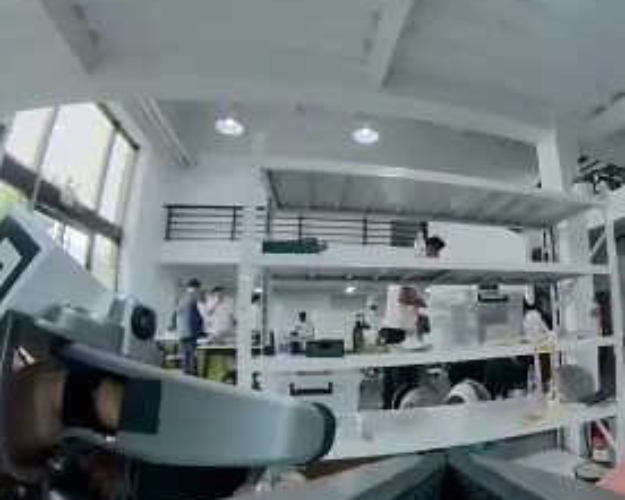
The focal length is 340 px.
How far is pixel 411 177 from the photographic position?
1.59m

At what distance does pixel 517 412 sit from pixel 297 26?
104.04 inches

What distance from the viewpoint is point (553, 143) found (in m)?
2.11

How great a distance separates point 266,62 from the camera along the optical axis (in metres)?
2.29

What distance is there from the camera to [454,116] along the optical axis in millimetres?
2292

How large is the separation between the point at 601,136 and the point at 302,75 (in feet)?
8.04

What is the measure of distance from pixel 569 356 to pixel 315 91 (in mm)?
2528

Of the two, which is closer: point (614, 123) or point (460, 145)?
point (614, 123)

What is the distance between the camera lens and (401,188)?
5.647ft

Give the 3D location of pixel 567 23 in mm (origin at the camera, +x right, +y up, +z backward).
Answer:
(1383, 1453, -1483)

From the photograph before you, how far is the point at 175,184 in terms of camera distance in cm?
670.2

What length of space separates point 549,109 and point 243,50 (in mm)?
2325

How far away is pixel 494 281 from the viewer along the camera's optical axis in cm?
198.5

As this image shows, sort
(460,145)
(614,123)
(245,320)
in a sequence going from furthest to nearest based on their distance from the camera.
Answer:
(460,145)
(614,123)
(245,320)

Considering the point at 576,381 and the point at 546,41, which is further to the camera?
the point at 546,41

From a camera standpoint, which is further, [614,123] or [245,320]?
[614,123]

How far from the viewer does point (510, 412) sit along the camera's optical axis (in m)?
1.50

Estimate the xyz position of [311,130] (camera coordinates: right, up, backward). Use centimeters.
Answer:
(-6.6, 152.5, -444.7)

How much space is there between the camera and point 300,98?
2377 mm

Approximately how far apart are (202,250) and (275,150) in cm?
278.2

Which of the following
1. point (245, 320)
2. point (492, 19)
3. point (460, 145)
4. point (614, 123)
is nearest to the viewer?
point (245, 320)

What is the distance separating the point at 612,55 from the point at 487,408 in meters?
2.52

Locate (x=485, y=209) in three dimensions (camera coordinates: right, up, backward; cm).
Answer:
(102.6, 26.8, -189.1)
